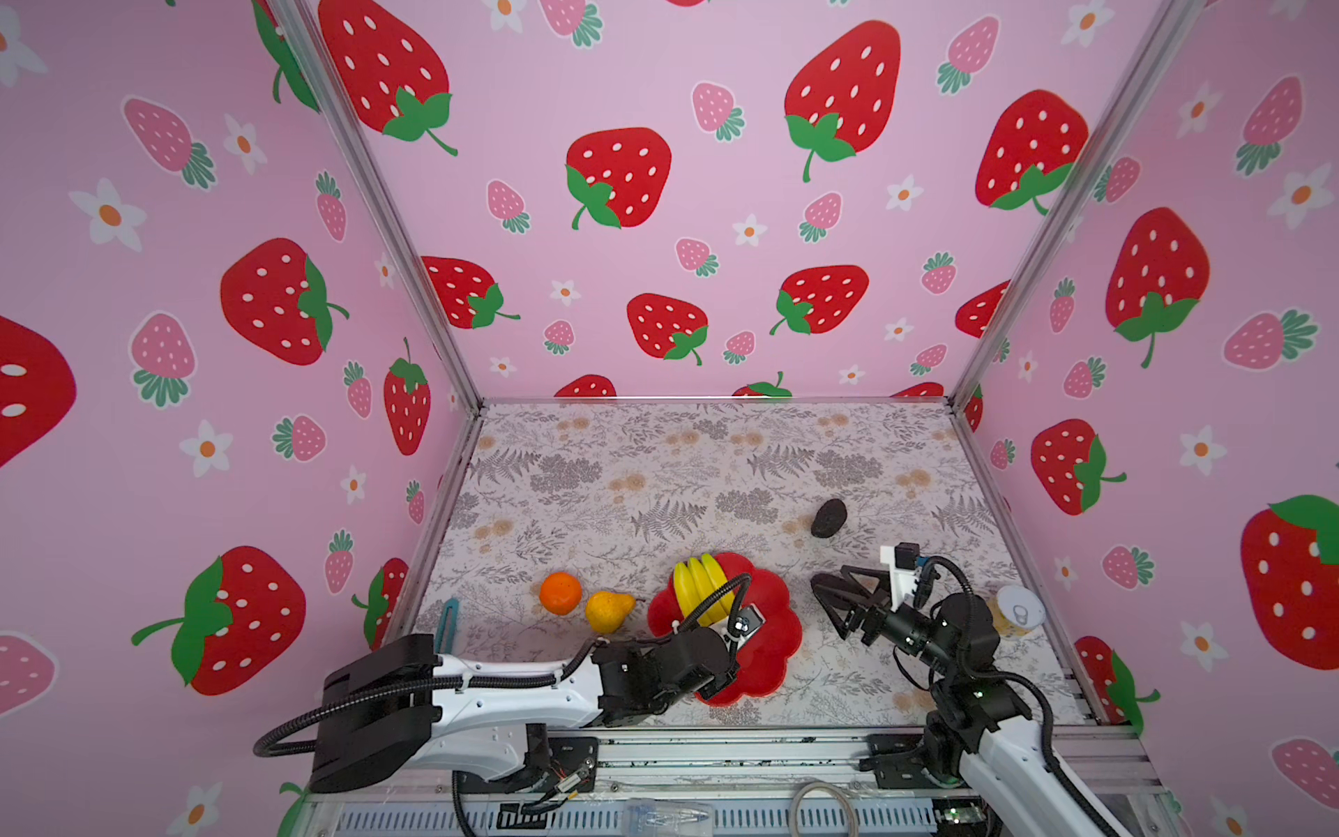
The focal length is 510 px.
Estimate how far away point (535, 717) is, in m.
0.523
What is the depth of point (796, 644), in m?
0.828
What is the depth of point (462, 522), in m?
1.031
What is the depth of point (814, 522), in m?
0.992
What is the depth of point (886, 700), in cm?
81.7
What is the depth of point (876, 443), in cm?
116.6
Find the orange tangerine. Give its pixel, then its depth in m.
(561, 593), 0.871 m
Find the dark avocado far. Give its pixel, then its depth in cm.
(830, 517), 99.5 cm
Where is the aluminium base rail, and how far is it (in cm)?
(598, 781), 74.5 cm
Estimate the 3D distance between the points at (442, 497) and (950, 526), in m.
1.079
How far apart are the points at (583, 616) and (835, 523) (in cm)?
50.1
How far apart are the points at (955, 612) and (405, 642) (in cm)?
61.0
